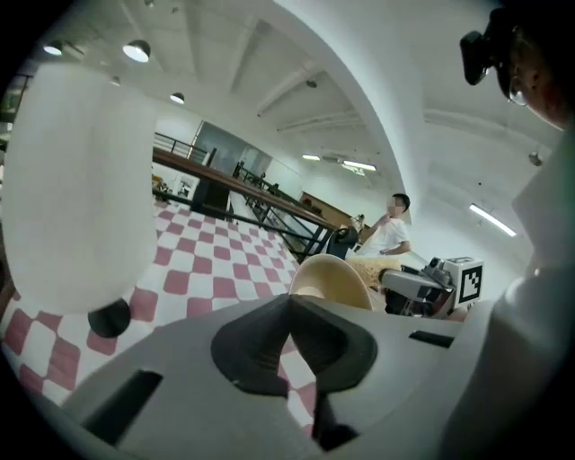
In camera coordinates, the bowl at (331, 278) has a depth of 0.5 ft.
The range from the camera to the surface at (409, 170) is 5.6 ft.
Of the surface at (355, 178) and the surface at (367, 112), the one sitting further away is the surface at (355, 178).
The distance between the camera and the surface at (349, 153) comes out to 13.7 ft.
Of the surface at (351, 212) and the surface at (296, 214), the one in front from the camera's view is the surface at (296, 214).
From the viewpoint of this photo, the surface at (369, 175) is 14.3 ft away.
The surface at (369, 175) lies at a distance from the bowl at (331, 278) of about 18.1 ft.
